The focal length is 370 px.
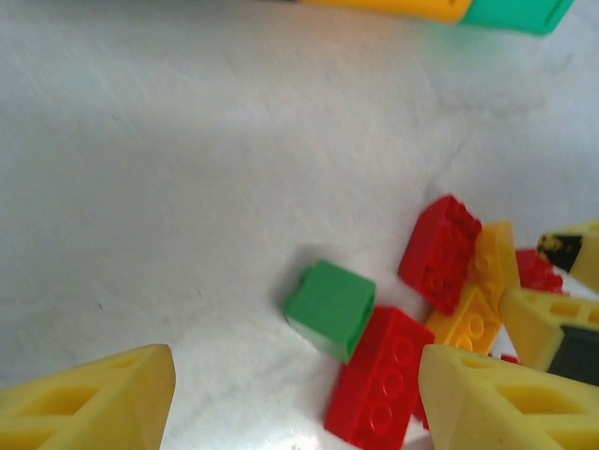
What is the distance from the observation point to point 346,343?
0.492 feet

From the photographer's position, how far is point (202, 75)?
0.549 ft

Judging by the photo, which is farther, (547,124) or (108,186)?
(547,124)

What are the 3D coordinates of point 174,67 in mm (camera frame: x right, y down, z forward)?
(-53, -70, 161)

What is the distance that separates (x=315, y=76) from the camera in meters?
0.201

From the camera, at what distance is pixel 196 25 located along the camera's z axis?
169mm

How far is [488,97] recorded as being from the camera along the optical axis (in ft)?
0.932

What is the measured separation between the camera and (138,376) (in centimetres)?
7.4

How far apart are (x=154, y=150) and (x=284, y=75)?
80 mm

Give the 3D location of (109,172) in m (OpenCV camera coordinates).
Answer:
(-0.072, -0.021, 0.143)

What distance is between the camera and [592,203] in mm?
352

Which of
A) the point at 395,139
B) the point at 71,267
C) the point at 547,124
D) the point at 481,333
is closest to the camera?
the point at 71,267

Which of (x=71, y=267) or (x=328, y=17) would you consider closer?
(x=71, y=267)

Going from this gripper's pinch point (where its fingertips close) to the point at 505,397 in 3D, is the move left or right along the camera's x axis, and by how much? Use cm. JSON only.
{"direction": "right", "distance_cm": 3.9}

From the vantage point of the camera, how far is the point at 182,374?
0.146 m

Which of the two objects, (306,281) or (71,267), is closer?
(71,267)

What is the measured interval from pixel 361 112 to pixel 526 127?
0.184 metres

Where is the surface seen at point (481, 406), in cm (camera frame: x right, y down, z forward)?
(3.3, 3.2, 6.4)

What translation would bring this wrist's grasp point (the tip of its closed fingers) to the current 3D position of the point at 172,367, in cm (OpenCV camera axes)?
(-3.2, 0.1, 0.0)

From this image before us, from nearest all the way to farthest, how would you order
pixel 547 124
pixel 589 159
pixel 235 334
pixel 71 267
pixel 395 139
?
pixel 71 267 < pixel 235 334 < pixel 395 139 < pixel 547 124 < pixel 589 159

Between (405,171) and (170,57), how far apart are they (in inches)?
5.71

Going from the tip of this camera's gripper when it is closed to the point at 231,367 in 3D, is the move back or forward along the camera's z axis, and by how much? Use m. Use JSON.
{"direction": "forward", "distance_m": 0.063}

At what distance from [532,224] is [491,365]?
0.263 meters

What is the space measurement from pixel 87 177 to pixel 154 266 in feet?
0.138

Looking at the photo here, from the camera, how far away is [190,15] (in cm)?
16.8

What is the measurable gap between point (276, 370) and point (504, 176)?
0.756 feet

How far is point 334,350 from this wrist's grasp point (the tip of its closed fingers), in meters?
0.075
